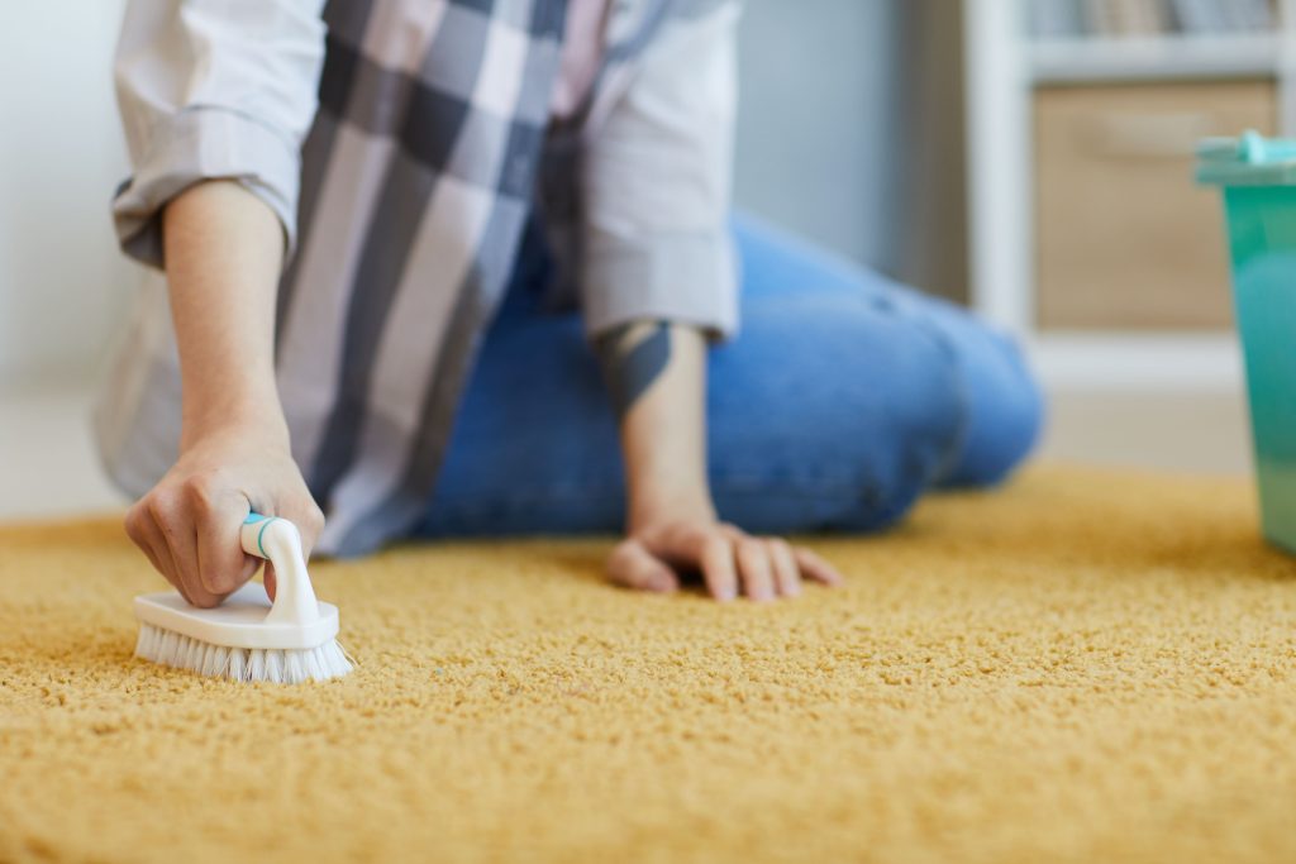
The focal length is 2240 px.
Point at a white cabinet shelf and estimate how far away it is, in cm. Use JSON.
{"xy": [1151, 57], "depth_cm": 339.7}
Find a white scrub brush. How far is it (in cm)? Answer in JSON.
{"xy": [249, 623], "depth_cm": 128.3}
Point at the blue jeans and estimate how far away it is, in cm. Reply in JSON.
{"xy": [775, 407], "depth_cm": 180.5}
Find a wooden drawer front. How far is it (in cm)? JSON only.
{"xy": [1135, 204], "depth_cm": 339.9}
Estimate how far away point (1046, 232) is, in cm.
345.7
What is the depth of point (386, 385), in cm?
175.1
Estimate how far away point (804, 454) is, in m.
1.797
